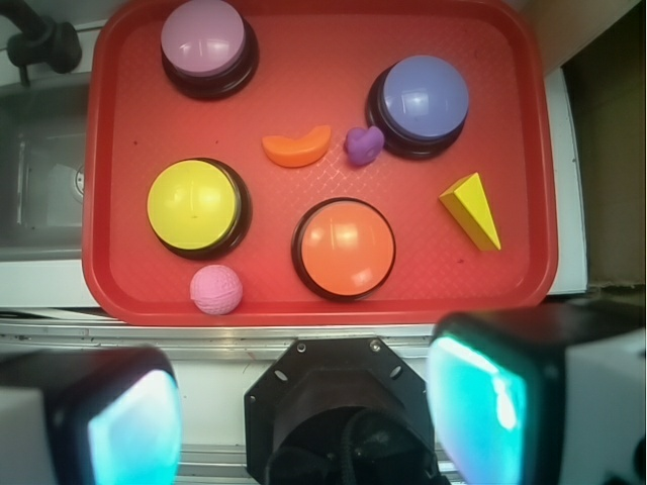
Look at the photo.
Report the depth value at pixel (496, 286).
About 29.0cm.
Please tell me the depth of pixel (539, 287) as seen from the camera.
It's roughly 27.8cm from the lens.
Quick one: depth of pixel (137, 28)?
It's 29.6cm away.
At what distance from the camera does pixel (211, 352) appear?
Looks like 28.0cm.
